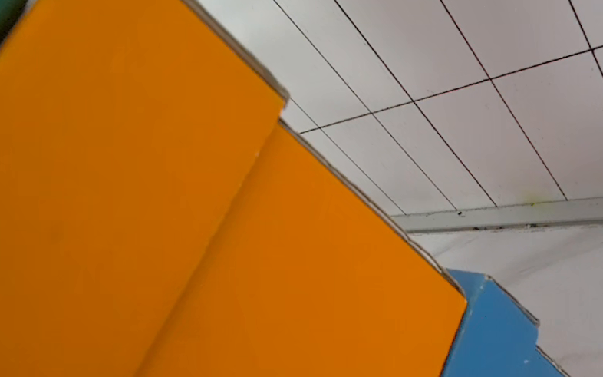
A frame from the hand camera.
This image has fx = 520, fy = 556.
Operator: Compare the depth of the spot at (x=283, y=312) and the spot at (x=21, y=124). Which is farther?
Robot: The spot at (x=283, y=312) lies farther out.
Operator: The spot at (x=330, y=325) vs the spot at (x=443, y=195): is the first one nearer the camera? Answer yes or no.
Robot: Yes
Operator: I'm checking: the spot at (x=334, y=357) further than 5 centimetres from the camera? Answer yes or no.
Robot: Yes
